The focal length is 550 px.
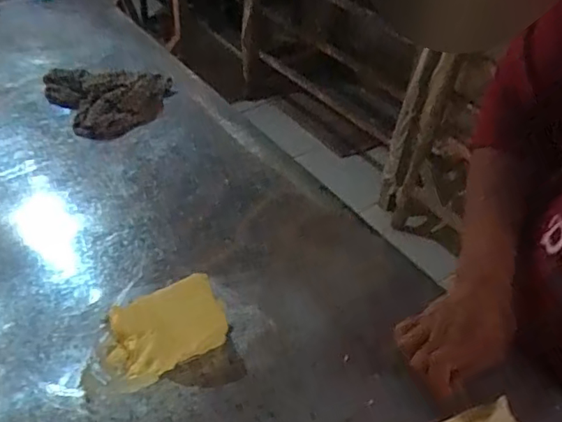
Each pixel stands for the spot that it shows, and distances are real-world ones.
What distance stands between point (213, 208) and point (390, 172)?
4.642 feet

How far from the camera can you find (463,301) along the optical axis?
609 millimetres

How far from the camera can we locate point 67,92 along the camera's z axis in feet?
3.10

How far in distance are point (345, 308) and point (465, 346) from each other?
0.446 ft

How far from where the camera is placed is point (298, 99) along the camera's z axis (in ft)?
9.05

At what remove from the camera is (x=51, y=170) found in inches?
31.24

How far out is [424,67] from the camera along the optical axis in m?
1.78

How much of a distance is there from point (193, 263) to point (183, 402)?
194 mm

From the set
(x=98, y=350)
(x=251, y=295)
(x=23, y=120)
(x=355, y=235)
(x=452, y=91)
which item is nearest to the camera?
(x=98, y=350)

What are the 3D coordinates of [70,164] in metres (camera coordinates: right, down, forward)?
(-0.314, -0.070, 0.797)

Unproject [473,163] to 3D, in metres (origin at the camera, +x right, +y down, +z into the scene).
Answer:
(0.239, -0.058, 0.716)

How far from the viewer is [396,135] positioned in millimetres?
1984

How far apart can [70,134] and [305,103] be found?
2011 mm

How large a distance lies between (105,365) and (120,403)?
0.05 m

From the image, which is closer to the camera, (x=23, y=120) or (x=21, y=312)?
(x=21, y=312)

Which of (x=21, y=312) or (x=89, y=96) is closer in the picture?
(x=21, y=312)

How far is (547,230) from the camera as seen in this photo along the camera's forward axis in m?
0.59

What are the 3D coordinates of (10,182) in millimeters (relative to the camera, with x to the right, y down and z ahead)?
(-404, -43, 785)

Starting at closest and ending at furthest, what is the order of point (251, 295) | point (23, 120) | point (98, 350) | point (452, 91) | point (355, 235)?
point (98, 350), point (251, 295), point (355, 235), point (23, 120), point (452, 91)

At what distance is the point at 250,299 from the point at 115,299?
0.523 ft

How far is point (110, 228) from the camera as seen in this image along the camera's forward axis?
70.3 cm

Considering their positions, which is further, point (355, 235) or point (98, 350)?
point (355, 235)

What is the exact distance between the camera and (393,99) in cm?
253.7
